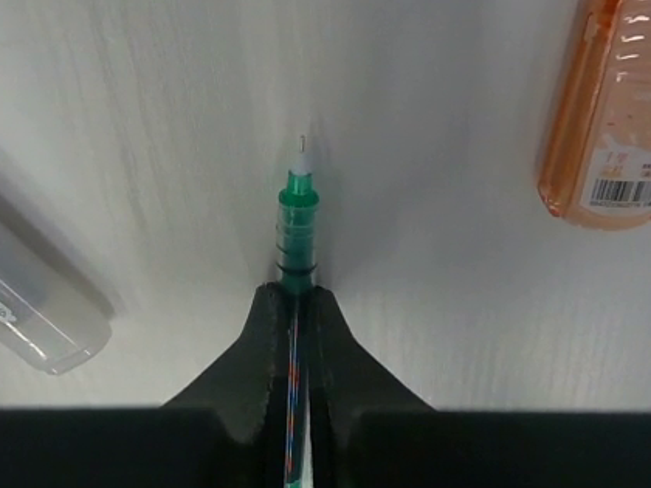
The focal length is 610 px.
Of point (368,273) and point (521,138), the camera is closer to point (521,138).
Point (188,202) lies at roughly 13.9 cm from the camera.
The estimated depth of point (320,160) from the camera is 13.3 cm.
